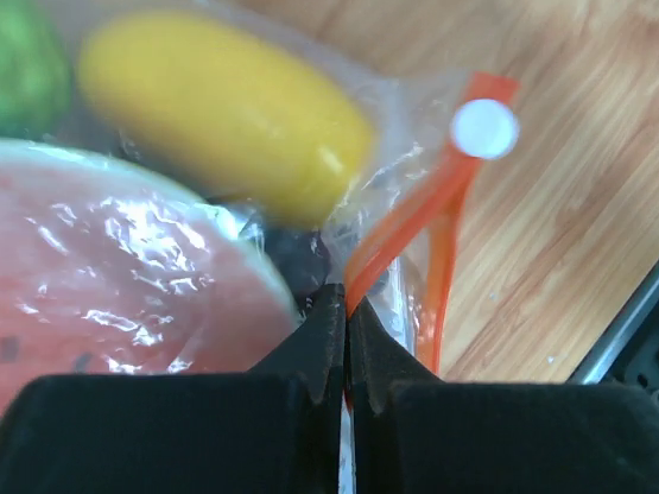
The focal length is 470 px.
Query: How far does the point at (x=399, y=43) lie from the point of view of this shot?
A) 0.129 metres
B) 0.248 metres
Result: B
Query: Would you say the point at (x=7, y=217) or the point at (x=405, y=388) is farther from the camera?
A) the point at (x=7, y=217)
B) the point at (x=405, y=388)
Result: A
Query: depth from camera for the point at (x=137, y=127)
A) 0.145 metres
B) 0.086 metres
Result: A
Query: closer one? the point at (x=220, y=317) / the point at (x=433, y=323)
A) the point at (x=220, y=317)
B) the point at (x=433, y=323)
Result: A
